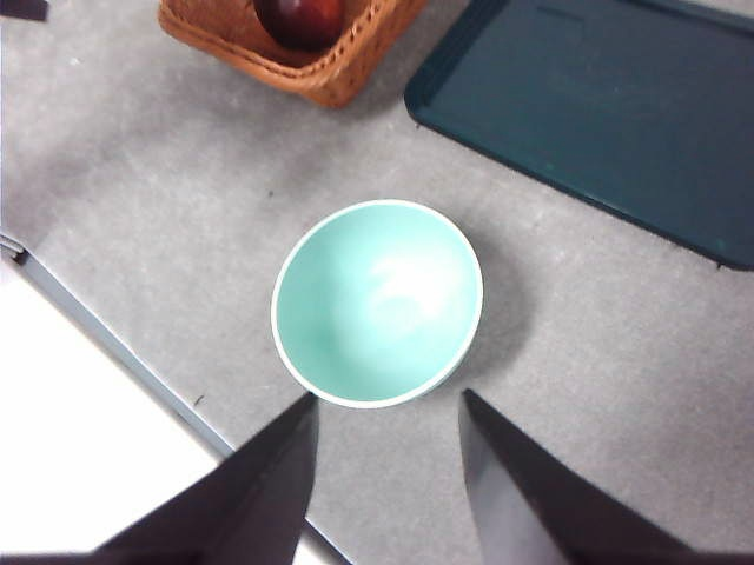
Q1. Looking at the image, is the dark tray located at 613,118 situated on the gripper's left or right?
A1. Right

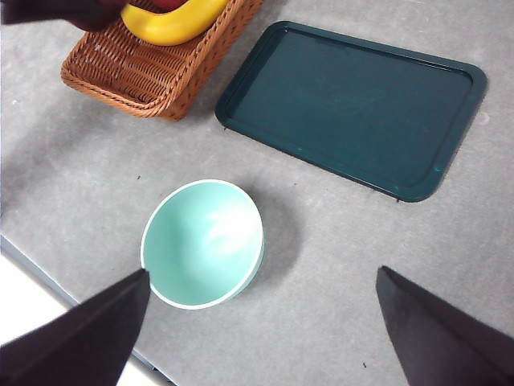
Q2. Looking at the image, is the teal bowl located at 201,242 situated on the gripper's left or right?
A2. Left

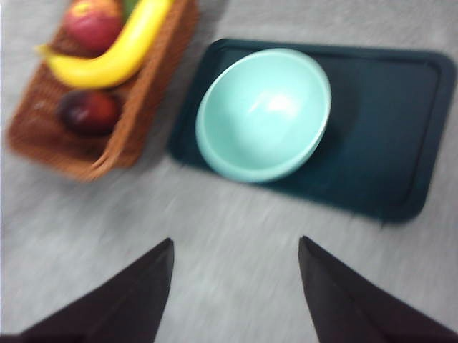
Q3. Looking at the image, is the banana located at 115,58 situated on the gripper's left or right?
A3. Left

